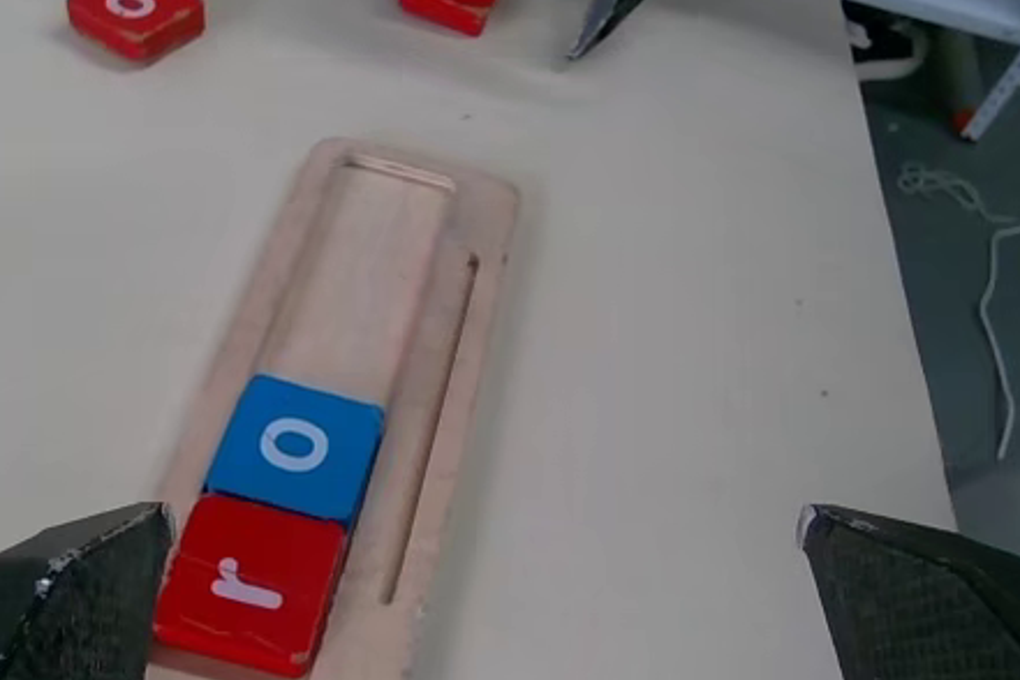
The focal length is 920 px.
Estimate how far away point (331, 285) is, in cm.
22.8
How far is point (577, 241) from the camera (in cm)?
25.5
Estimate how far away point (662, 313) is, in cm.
24.5
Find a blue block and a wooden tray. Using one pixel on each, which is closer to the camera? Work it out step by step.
Blue block: pixel (297, 452), depth ≈ 19.6 cm
Wooden tray: pixel (373, 290), depth ≈ 22.9 cm
Comparison: 19.6 < 22.9
Closer to the camera: blue block
